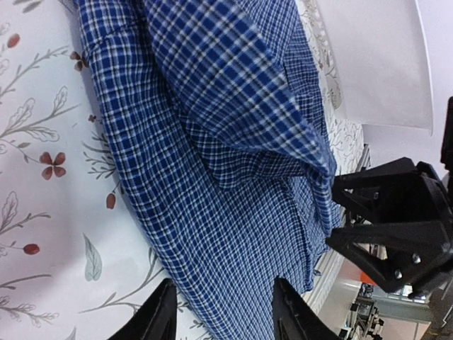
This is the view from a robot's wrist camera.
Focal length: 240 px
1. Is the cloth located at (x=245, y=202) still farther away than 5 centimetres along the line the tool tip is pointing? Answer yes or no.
Yes.
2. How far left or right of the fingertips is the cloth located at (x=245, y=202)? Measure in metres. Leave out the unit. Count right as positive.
0.016
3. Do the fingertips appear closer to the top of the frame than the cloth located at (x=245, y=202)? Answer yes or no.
No.
